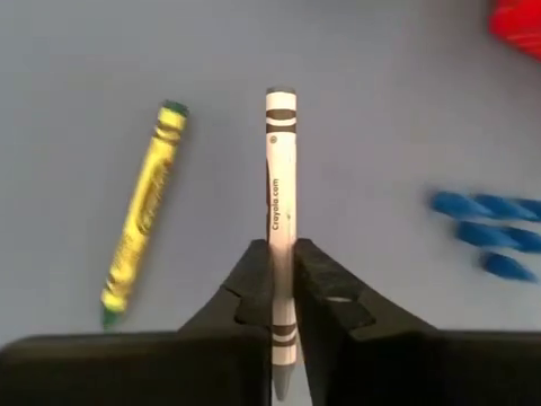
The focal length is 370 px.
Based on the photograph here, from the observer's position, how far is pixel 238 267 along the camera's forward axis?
0.087 metres

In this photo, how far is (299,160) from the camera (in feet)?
0.502

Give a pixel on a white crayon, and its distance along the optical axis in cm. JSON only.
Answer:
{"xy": [280, 214], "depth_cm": 10.0}

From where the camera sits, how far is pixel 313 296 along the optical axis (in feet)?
0.258

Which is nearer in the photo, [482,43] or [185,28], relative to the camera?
[185,28]

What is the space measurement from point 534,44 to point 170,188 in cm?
15.7

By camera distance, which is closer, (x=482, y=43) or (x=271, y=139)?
(x=271, y=139)

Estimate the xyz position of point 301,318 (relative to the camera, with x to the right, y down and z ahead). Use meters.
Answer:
(0.008, 0.029, 0.091)

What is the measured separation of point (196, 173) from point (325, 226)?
0.060 metres

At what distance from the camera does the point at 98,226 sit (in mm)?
135

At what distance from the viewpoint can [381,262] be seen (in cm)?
17.1

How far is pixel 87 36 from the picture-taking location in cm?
12.5

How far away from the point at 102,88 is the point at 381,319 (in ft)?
0.392

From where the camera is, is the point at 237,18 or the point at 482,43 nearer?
the point at 237,18

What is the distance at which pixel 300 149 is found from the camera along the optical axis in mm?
152

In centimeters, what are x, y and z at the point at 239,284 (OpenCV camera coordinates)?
(-0.7, 1.7, 7.7)

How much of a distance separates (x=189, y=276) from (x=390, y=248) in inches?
3.59

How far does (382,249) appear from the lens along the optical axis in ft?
0.559
